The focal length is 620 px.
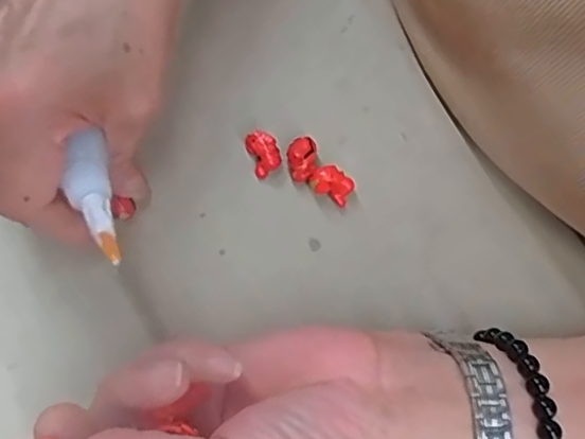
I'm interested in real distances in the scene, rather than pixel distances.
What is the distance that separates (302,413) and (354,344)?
0.038 metres

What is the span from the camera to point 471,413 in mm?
213

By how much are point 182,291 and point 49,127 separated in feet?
0.314

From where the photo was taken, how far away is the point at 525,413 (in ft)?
0.726

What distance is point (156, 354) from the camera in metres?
0.225

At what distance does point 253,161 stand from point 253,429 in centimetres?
13.6

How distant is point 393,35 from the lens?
313 mm

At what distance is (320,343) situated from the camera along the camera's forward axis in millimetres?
229

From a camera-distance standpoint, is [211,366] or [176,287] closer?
[211,366]

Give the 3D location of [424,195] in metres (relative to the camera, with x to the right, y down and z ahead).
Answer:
(0.062, -0.011, 0.290)

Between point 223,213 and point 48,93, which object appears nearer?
point 48,93

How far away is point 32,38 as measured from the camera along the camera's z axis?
207 mm

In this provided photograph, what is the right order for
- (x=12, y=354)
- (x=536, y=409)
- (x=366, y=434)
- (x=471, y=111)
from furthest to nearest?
(x=471, y=111) > (x=12, y=354) > (x=536, y=409) > (x=366, y=434)

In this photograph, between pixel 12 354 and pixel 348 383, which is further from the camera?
pixel 12 354

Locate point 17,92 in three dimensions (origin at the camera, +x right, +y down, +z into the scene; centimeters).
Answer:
(-9.1, -4.2, 20.4)

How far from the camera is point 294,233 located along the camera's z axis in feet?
0.944

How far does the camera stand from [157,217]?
28.1 centimetres

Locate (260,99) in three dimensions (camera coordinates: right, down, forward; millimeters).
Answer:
(-16, -58, 297)

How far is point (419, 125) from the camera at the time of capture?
0.989 feet

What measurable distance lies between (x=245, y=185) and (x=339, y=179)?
0.045 metres

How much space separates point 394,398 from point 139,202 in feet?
0.470

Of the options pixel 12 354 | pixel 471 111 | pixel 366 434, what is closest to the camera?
pixel 366 434

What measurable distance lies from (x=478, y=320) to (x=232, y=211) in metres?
0.125
